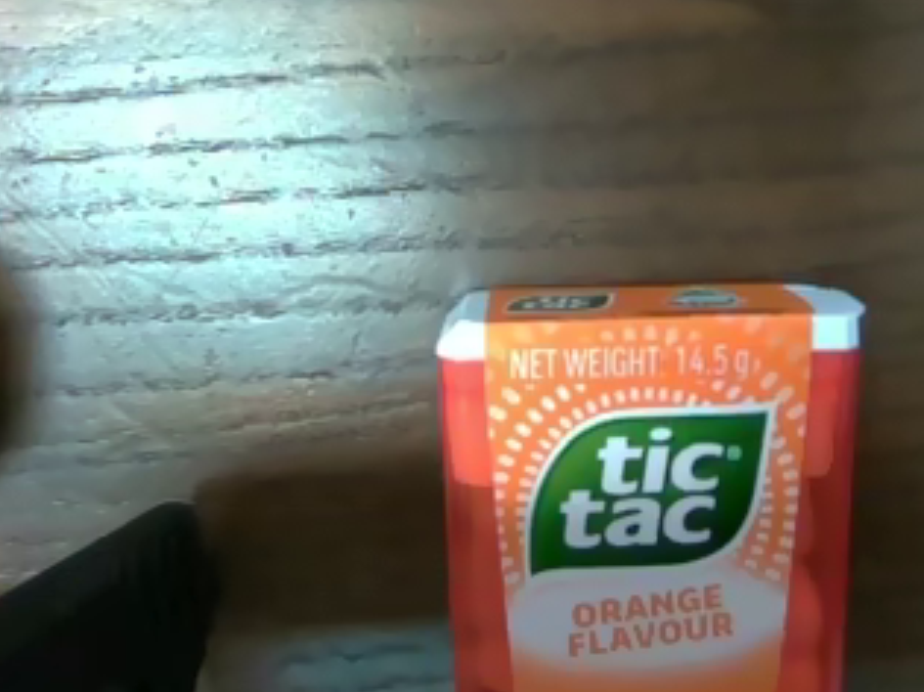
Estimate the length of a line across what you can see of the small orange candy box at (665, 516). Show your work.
True size ≈ 3.7 cm
Opposite edges: (447, 516), (849, 516)
Apparent size = 849 − 447 = 402 px
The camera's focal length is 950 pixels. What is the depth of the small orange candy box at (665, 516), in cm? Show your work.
Depth = focal length × true size / apparent size = 950 × 3.7 / 402 = 8.7 cm
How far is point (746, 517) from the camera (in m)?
0.09
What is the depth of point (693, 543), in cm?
8.7
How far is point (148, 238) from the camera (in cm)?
9.7
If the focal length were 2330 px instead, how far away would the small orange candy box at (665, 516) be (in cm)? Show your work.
Depth = focal length × true size / apparent size = 2330 × 3.7 / 402 = 21.4 cm
